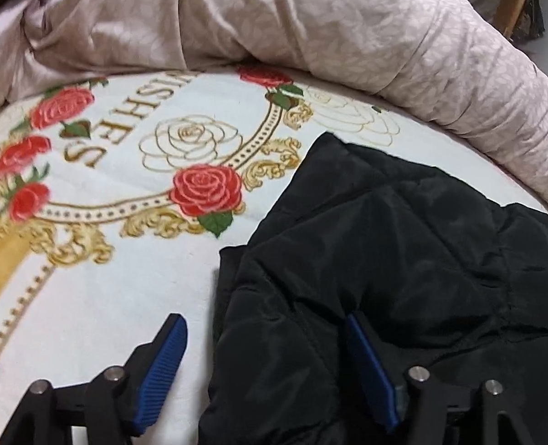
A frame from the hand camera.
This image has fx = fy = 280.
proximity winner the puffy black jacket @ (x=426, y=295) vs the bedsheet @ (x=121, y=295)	The puffy black jacket
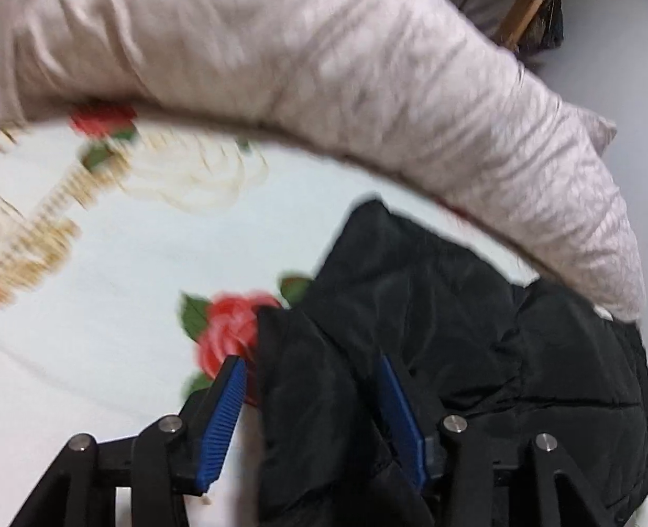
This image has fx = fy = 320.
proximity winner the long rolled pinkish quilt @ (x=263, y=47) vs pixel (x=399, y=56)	The long rolled pinkish quilt @ (x=263, y=47)
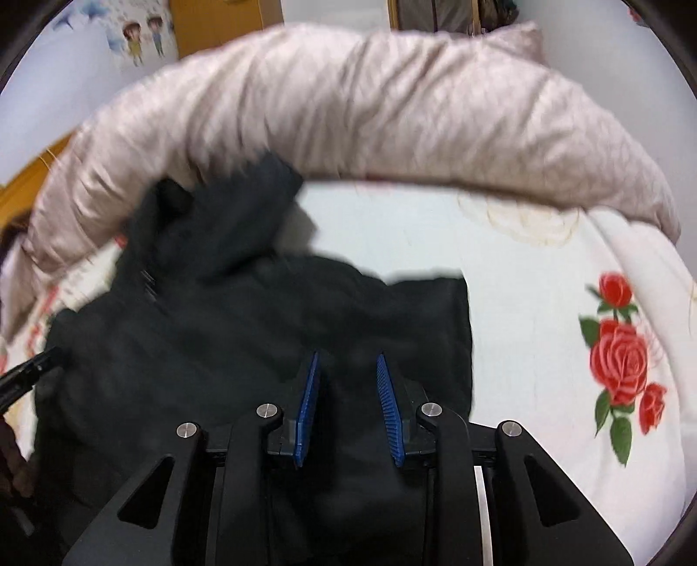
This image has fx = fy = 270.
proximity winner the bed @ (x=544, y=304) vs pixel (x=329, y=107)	The bed @ (x=544, y=304)
